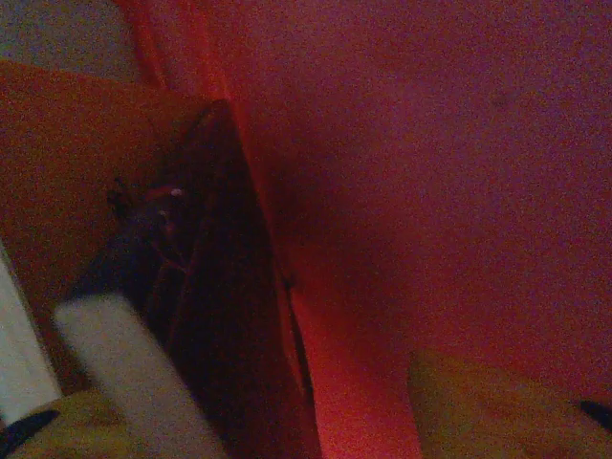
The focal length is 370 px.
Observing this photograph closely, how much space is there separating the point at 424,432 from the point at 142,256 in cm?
7.6

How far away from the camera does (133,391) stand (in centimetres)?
4.6

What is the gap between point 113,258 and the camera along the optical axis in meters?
0.047

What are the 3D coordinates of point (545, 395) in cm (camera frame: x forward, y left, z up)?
(6.7, -4.3, -3.0)

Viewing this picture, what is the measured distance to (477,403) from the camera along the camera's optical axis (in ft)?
0.213

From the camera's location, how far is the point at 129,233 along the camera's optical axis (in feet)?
0.175

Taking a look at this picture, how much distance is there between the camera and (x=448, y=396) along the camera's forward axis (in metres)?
0.071

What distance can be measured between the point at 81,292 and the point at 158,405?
18 mm

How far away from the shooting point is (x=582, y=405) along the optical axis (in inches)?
2.49

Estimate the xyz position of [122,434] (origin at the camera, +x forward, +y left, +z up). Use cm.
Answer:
(5.7, 2.9, -3.2)

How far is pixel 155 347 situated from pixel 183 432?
0.014 meters

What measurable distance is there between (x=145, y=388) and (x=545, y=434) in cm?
6.0

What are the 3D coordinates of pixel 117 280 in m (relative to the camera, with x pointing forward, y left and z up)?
(0.043, 0.022, -0.006)

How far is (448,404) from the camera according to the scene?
7.1cm

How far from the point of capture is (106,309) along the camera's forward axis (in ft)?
0.134

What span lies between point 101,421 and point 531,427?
0.069m

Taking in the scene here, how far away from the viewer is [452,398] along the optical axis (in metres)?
0.069
